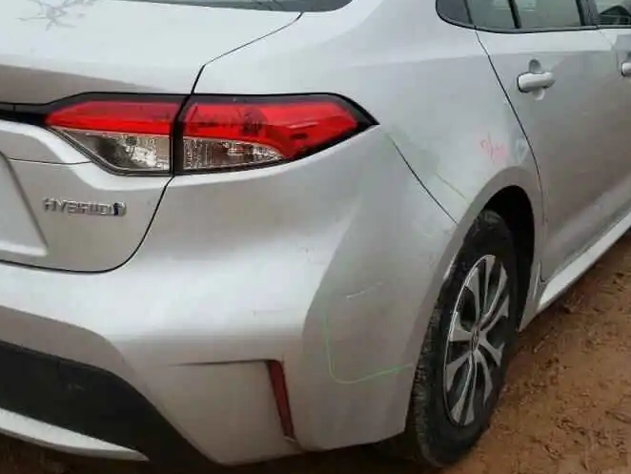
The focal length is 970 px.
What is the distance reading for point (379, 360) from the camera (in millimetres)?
2132

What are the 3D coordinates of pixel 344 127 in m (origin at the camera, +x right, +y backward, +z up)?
(0.06, -1.98, 0.22)

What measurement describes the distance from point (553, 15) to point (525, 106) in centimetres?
55

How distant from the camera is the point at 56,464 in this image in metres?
2.70

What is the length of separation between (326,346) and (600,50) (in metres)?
1.81

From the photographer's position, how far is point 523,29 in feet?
9.31

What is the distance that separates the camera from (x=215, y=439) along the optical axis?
6.47 feet

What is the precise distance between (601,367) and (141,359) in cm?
203

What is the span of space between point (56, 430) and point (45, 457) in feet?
2.65

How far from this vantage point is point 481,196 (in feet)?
7.85

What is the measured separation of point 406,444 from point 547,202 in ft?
2.87

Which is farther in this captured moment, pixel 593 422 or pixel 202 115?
pixel 593 422

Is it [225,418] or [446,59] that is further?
[446,59]

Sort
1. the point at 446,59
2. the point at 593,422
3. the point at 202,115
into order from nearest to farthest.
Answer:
the point at 202,115 < the point at 446,59 < the point at 593,422

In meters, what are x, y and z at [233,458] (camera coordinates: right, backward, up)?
(-0.17, -2.03, -0.46)

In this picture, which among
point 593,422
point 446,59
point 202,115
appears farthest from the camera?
point 593,422

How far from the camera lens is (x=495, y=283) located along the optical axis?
8.75 feet

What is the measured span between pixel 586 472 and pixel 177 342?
1.43 metres

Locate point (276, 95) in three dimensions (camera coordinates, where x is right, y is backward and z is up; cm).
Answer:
(-8, -188, 27)

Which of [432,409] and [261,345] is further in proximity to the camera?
[432,409]

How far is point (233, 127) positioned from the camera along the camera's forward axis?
6.02ft

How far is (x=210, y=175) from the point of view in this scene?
185 centimetres

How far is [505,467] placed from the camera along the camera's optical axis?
2.77 metres
